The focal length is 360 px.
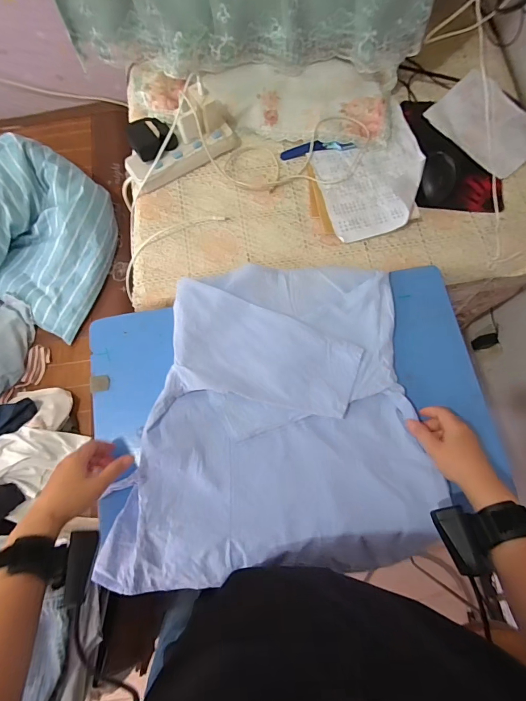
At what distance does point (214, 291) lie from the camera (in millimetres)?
586

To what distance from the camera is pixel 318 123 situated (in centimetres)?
69.9

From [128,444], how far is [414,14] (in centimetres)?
84.6

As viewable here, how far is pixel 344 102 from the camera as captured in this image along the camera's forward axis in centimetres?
70.3

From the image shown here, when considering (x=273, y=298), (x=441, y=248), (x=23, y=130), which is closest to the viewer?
(x=273, y=298)

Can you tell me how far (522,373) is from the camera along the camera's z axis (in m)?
0.87

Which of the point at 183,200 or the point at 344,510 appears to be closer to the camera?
the point at 344,510

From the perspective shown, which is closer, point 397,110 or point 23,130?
point 397,110

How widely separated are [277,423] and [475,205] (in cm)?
55.2

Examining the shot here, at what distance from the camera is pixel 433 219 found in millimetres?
680

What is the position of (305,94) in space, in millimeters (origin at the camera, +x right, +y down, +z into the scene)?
(84, -503, 703)

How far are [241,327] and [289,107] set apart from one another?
1.543 feet

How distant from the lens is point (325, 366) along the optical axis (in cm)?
55.9

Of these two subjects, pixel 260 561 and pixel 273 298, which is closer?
pixel 260 561

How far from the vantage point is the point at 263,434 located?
1.764 feet

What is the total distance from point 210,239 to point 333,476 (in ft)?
1.49

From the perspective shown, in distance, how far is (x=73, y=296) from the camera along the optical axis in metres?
0.93

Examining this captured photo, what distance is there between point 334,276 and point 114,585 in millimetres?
561

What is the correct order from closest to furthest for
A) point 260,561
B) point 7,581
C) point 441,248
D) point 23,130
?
point 7,581, point 260,561, point 441,248, point 23,130

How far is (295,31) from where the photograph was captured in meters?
0.63

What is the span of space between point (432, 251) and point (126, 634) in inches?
42.05

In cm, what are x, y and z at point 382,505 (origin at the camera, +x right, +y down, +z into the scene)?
(17.0, 22.1, 51.0)

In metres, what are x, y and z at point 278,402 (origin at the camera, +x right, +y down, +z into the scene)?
(0.024, 0.079, 0.547)
